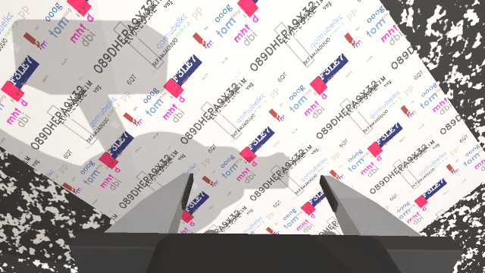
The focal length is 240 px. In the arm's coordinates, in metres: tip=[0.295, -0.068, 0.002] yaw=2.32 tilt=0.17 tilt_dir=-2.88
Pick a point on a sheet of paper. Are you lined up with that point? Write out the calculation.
Sheet of paper: at (231, 109)
Where the gripper would land: (248, 150)
Error right in the image ≈ -0.011 m
Error up in the image ≈ 0.026 m
Image right, in the arm's axes = (cos(yaw), sin(yaw)) = (cos(2.32), sin(2.32)) = (-0.681, 0.732)
Image up, in the arm's axes = (-sin(yaw), cos(yaw)) = (-0.732, -0.681)
Move = error right · image right + error up · image up = -0.011 · (-0.681, 0.732) + 0.026 · (-0.732, -0.681) = (-0.012, -0.026) m
Goal = tip + move = (0.295, -0.068) + (-0.012, -0.026) = (0.283, -0.094) m
Length of the move = √((-0.012)² + (-0.026)²) = 0.029 m
Lined up (within 0.02 m)? 0.029 ≥ 0.02, so no
